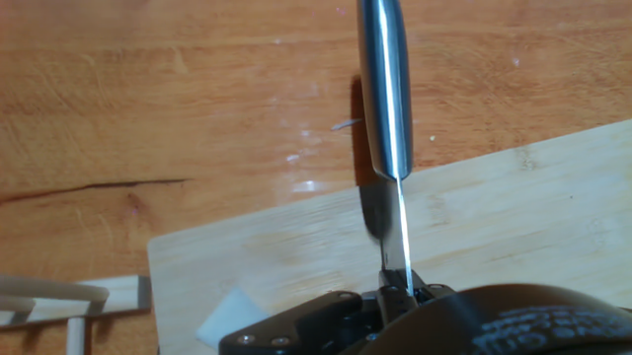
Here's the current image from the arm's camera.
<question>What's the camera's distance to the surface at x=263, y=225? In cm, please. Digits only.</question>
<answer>27.1</answer>
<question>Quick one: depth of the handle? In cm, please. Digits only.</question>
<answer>18.6</answer>
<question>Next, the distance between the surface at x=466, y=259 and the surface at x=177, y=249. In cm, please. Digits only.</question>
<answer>17.1</answer>
